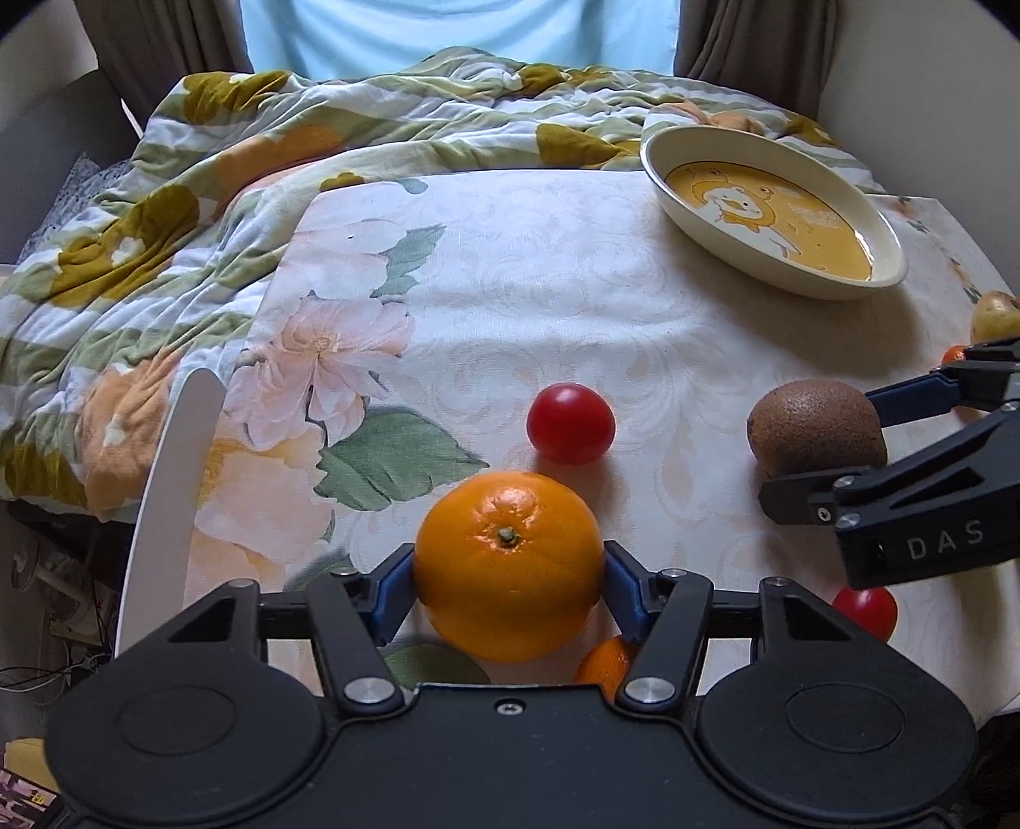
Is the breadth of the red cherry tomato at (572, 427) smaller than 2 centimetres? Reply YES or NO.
NO
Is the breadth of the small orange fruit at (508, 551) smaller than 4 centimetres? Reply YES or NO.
NO
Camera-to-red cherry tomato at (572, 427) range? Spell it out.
seventeen centimetres
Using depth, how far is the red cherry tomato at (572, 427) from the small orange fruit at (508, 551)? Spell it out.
six centimetres
